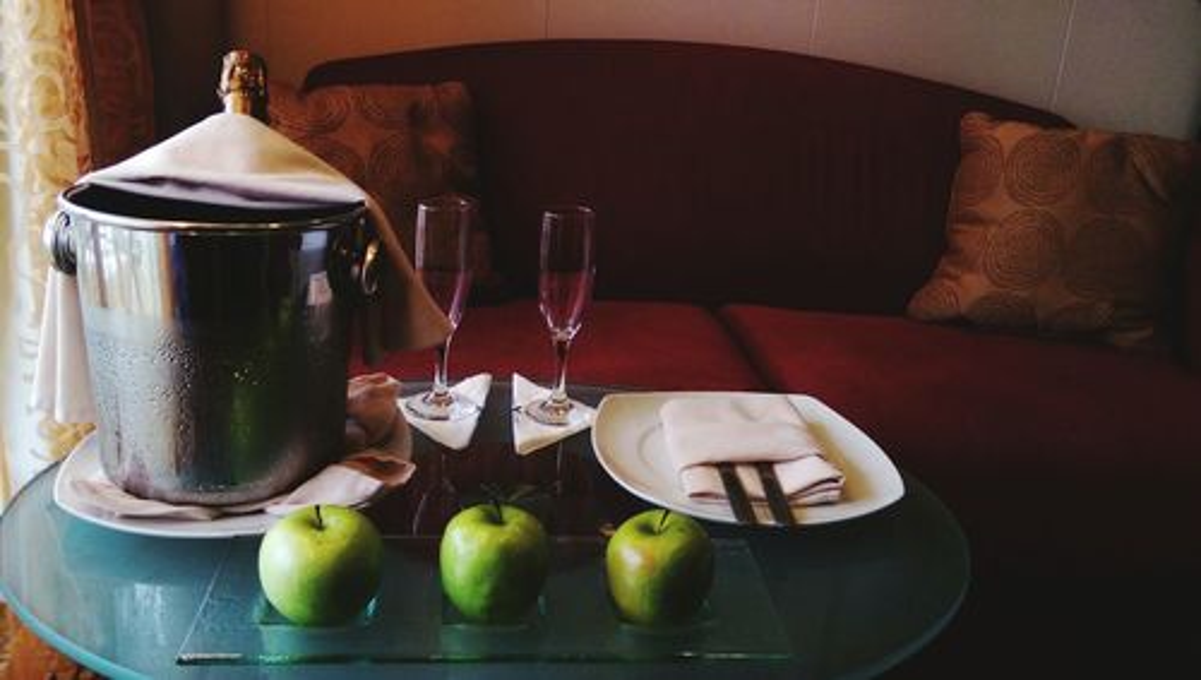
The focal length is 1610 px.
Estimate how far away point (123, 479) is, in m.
1.12
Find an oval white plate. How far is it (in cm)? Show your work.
Pixel: (661, 486)
Endpoints: (594, 440), (904, 484)
Apparent span = sqrt((904 - 594)**2 + (484 - 440)**2) = 313 px
True span ~ 25.1 cm
Distance from the camera = focal length * true span / apparent span = 1610 * 25.1 / 313 = 129.1 cm
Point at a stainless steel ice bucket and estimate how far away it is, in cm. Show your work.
Pixel: (212, 337)
Endpoints: (154, 200), (279, 491)
Apparent span = sqrt((279 - 154)**2 + (491 - 200)**2) = 317 px
True span ~ 21.2 cm
Distance from the camera = focal length * true span / apparent span = 1610 * 21.2 / 317 = 107.7 cm
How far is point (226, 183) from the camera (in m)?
1.10
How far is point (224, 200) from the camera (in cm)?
110.0
